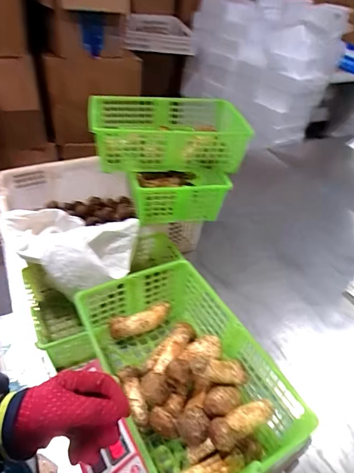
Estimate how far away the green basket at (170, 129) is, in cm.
86.3
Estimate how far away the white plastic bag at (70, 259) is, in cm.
77.8
